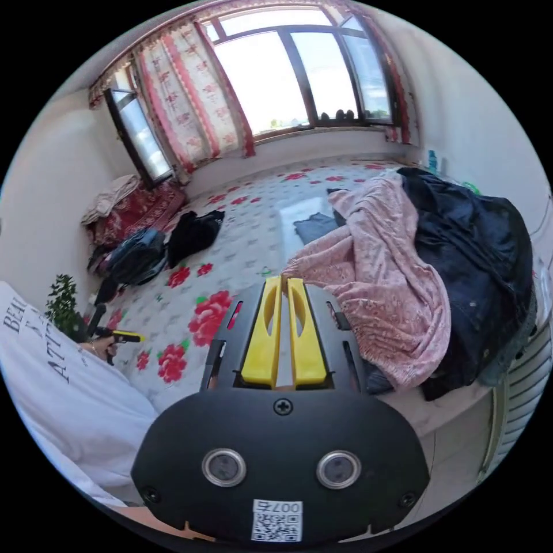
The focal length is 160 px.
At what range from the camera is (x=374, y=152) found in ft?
4.831

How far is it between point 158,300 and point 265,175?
1695mm

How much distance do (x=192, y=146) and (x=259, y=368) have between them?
2294mm

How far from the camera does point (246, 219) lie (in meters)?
1.009

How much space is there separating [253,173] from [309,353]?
2191 millimetres

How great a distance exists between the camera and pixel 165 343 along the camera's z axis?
0.543 metres

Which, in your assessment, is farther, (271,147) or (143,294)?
(271,147)

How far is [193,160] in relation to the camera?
1.488m

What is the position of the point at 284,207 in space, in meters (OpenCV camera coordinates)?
(0.043, -0.481, 0.983)

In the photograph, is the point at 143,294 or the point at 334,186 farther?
the point at 334,186

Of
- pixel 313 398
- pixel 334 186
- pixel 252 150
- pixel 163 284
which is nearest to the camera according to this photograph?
pixel 313 398

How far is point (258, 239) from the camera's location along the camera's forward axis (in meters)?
0.803

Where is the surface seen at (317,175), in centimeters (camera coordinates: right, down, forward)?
(37.3, -100.6, 131.1)

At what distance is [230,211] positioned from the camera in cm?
118.3

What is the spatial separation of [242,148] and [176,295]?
1767 millimetres

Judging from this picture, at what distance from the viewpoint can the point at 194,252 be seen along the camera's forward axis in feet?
2.957

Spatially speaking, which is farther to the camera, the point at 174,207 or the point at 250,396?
the point at 174,207

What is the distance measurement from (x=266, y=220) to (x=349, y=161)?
1.544m

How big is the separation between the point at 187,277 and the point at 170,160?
1741mm

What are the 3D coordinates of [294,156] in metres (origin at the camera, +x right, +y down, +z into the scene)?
(0.199, -1.510, 1.610)

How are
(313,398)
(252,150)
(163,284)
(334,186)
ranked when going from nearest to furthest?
(313,398) < (163,284) < (334,186) < (252,150)

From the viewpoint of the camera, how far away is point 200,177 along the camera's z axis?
169.0 cm

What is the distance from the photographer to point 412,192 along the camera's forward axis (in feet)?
1.497
